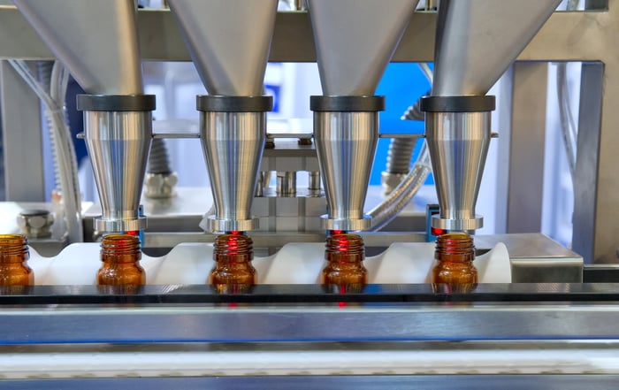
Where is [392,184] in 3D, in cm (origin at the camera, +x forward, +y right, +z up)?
(129, 15, 2)

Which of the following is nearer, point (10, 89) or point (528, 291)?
point (528, 291)

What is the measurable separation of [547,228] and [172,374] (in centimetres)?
239

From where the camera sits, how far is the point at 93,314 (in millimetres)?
518

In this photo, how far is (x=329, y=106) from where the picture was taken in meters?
0.54

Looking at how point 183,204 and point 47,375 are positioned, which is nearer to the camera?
point 47,375

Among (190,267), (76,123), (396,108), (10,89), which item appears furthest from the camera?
(396,108)

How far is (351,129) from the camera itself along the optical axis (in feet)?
1.77

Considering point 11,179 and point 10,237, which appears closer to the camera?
point 10,237

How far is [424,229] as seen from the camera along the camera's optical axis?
117 centimetres

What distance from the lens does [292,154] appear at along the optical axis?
0.77 metres

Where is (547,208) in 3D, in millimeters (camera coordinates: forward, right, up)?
(2664, 897, -50)

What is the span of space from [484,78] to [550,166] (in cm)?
225

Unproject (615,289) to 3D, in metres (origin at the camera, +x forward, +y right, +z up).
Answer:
(0.56, 0.24, -0.07)

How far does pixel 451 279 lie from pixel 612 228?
0.27 metres

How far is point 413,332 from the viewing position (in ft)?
1.71

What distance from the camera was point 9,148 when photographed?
117 cm

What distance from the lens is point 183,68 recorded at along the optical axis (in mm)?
3199

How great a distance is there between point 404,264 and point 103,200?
25 cm

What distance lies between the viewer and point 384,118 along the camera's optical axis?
2951 mm

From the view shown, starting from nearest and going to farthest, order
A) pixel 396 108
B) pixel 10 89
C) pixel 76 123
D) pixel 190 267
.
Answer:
1. pixel 190 267
2. pixel 10 89
3. pixel 76 123
4. pixel 396 108

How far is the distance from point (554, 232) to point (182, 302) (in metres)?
2.31

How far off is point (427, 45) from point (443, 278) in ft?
0.78
